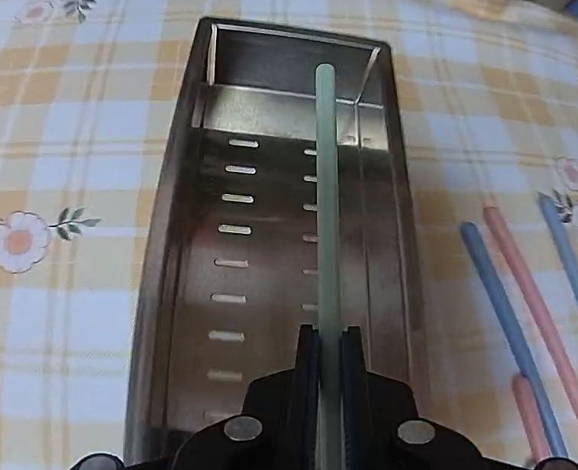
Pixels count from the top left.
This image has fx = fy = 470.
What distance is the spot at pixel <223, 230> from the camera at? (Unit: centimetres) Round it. ~21 centimetres
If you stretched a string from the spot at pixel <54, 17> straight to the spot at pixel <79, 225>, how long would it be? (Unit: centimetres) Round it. ~16 centimetres
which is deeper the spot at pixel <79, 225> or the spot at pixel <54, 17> the spot at pixel <54, 17>
